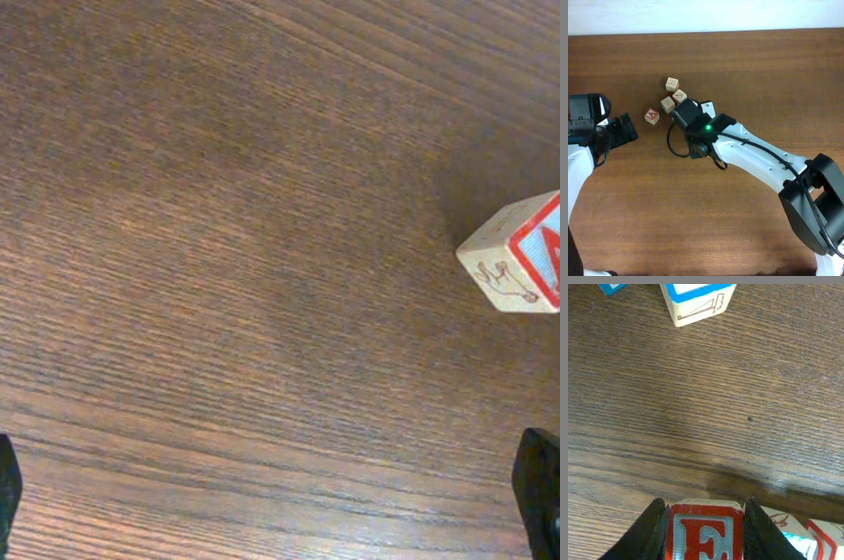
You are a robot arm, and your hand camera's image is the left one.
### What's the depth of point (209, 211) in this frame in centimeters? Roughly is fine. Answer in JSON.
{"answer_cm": 17}

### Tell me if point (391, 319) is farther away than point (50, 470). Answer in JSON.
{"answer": true}

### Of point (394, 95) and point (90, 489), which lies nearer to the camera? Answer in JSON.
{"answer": "point (90, 489)"}

